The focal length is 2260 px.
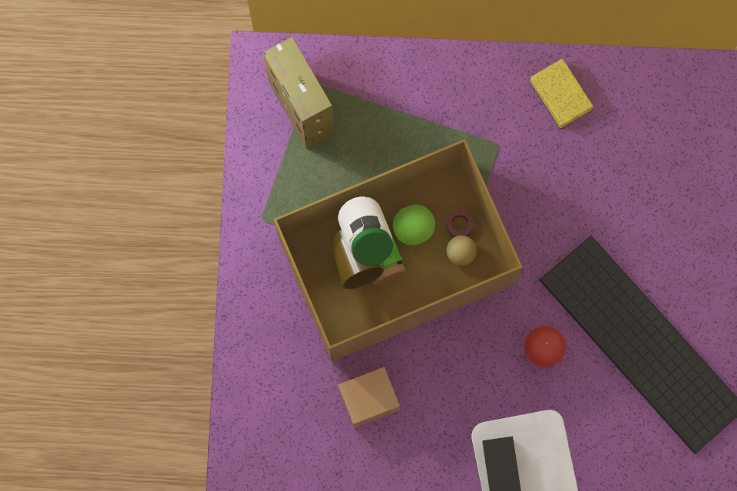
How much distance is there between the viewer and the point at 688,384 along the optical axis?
4.21 metres

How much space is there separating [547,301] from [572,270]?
2.96 inches

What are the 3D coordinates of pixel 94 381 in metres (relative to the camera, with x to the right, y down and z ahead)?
(-0.625, 0.311, 5.167)

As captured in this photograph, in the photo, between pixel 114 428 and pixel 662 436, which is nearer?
pixel 662 436

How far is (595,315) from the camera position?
13.905 feet

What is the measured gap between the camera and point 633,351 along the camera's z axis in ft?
13.87

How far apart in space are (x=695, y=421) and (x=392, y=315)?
0.60 meters

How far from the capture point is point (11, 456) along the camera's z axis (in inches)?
202.22

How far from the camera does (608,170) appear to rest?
14.133 ft

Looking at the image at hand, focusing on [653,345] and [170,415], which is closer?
[653,345]

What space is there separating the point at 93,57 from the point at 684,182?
5.364 ft

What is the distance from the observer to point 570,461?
4.05 metres

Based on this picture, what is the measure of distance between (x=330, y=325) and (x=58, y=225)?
1.20 metres

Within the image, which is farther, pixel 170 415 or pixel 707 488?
pixel 170 415

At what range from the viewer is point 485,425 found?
4.06 metres

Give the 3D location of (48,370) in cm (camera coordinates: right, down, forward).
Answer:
(-73.1, 28.7, 517.2)

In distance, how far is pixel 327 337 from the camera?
4.25 metres
